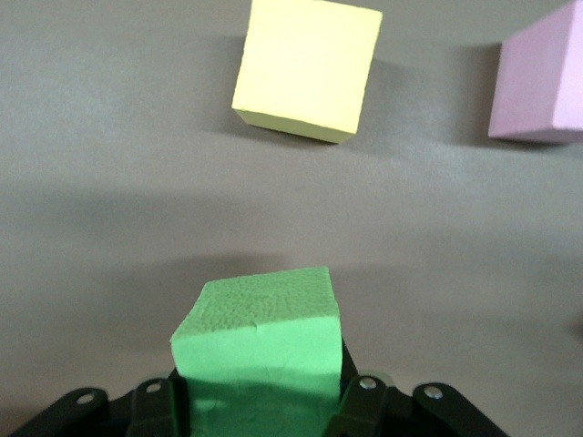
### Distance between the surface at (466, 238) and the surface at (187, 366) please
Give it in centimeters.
~20.4 cm

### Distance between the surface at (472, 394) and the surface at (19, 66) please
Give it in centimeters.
~38.8 cm

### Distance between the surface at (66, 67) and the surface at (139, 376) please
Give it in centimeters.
~21.8 cm

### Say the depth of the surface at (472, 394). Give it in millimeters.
Somewhere near 260 mm.

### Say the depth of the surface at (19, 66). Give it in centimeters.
22.7 cm, roughly.

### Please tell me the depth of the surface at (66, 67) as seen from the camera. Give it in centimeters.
Looks like 22.7 cm.

